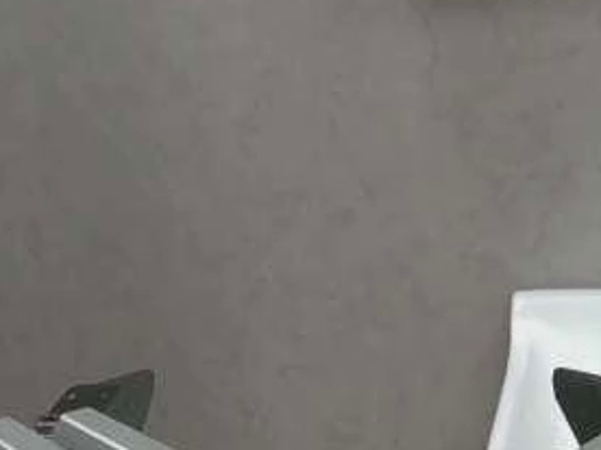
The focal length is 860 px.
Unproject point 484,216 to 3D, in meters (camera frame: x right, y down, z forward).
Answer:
(0.153, -0.008, 0.708)

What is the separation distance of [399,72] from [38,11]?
1.132ft

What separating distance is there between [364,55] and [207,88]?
147mm

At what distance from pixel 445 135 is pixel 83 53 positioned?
1.117 feet

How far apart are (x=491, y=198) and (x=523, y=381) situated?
0.152 m

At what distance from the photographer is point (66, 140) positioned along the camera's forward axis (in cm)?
81.7

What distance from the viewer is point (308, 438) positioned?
2.723 ft

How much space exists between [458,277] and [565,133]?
152 mm

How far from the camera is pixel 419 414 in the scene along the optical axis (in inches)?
30.82

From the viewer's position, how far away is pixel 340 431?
816 millimetres

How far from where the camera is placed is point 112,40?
0.771 metres

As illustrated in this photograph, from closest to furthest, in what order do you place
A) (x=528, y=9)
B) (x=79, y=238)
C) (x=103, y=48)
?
(x=528, y=9)
(x=103, y=48)
(x=79, y=238)

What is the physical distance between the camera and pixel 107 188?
0.817 m

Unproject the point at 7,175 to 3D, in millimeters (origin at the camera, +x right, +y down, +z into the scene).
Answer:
(-291, -50, 850)

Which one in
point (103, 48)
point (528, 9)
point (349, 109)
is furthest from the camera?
point (103, 48)

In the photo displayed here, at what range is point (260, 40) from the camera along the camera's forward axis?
72.5 centimetres

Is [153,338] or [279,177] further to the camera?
[153,338]

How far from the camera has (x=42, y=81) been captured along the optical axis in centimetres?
80.6

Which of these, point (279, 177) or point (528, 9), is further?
point (279, 177)

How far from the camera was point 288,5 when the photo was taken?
0.708m

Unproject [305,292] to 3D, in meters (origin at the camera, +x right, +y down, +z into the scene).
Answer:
(0.005, 0.061, 0.783)

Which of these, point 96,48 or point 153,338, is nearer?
point 96,48

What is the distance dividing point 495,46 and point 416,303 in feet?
0.760
